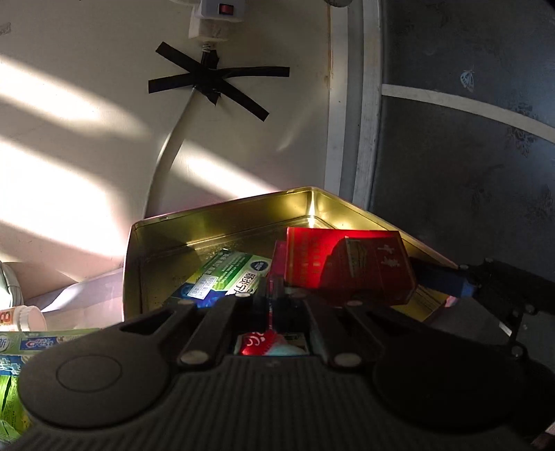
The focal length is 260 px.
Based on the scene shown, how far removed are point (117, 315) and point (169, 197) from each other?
0.599 ft

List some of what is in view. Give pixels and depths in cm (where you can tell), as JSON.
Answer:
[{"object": "toothpaste carton", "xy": [38, 343]}, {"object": "green-and-blue packet", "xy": [225, 277], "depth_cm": 27.7}, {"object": "tin", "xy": [215, 215], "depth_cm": 38.2}]

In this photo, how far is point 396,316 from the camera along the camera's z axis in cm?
7.9

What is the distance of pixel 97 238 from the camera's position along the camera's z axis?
1.013ft

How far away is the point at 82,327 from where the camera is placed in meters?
0.227

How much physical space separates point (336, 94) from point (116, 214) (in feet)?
1.414

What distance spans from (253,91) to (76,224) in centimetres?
32.6

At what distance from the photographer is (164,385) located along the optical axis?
4.7 centimetres

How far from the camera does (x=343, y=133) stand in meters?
0.459

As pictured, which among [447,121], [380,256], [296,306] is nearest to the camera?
[296,306]

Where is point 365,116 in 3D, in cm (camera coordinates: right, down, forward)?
(18.3, -20.7, 44.8)

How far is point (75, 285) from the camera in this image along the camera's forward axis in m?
0.295

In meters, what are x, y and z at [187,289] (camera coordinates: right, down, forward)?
(-0.088, 0.070, 0.259)

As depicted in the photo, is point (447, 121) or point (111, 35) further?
point (447, 121)

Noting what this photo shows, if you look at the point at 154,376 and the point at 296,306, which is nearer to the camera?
the point at 154,376

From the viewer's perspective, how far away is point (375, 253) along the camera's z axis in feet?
0.513

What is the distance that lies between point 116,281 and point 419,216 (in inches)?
20.69

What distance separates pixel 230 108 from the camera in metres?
0.356
